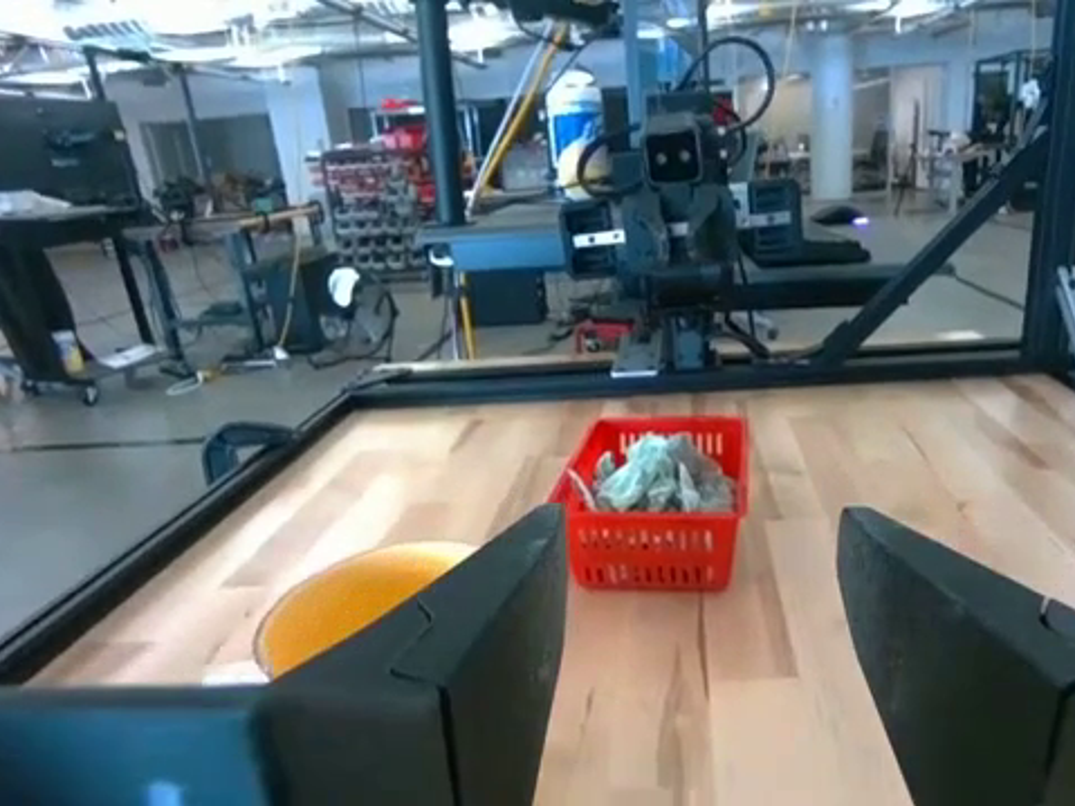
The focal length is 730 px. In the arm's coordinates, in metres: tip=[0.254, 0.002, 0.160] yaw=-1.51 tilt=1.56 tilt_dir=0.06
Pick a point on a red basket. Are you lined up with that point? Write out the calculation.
Red basket: pixel (636, 551)
Going straight down, the gripper lands: below the image
Gap right in the image ≈ -0.020 m
Gap up in the image ≈ 0.207 m
Image right, in the arm's axes = (cos(yaw), sin(yaw)) = (cos(-1.51), sin(-1.51)) = (0.061, -0.998)
Image up, in the arm's axes = (-sin(yaw), cos(yaw)) = (0.998, 0.061)
Move = gap right × image right + gap up × image up = -0.020 × (0.061, -0.998) + 0.207 × (0.998, 0.061) = (0.205, 0.033) m
New position = tip + move = (0.254, 0.002) + (0.205, 0.033) = (0.459, 0.035) m
Length of the move = √(0.205² + 0.033²) = 0.208 m
Lined up (within 0.02 m)? 0.208 ≥ 0.02, so no
